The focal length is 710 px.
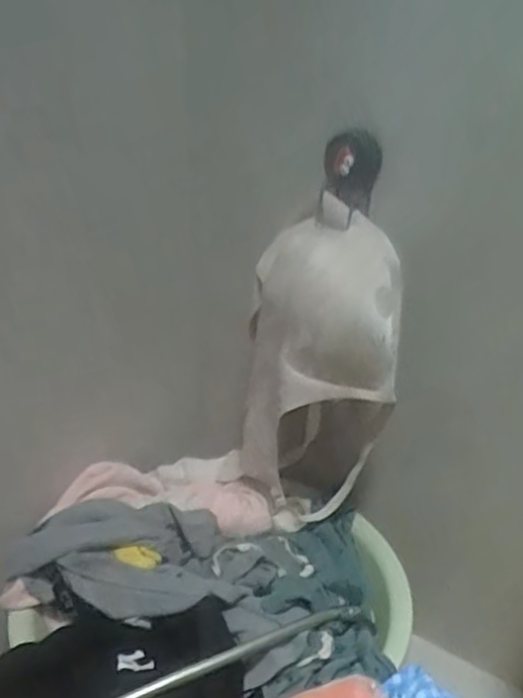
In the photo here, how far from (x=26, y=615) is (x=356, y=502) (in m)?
0.429

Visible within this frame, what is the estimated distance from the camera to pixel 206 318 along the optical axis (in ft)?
3.278

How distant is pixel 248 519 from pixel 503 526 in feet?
1.076

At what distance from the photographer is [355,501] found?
0.916m

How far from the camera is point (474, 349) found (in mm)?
780

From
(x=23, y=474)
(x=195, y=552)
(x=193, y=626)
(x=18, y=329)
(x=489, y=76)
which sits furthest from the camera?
(x=23, y=474)

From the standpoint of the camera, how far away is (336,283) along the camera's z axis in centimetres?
76.3

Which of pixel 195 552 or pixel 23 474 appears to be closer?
pixel 195 552

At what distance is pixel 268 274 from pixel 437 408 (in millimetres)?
246

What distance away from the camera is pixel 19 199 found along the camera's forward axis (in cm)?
68.4

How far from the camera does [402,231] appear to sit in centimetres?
77.4

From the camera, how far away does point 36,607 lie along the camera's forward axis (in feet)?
2.572

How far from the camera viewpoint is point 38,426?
1.100 metres

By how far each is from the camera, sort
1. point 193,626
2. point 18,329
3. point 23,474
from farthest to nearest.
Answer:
1. point 23,474
2. point 18,329
3. point 193,626

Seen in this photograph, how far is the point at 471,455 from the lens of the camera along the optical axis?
0.847 meters

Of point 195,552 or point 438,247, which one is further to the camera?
point 195,552

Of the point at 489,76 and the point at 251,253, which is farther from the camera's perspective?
the point at 251,253

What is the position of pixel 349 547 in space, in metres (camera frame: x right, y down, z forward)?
(0.113, 0.257, 0.885)

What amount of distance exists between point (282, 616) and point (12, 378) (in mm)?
524

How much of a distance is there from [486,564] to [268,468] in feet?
1.031

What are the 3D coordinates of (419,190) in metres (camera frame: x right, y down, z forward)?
(0.161, -0.154, 0.759)

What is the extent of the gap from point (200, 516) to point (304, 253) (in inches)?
13.10

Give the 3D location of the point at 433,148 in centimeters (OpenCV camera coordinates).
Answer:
(16.9, -19.0, 74.1)
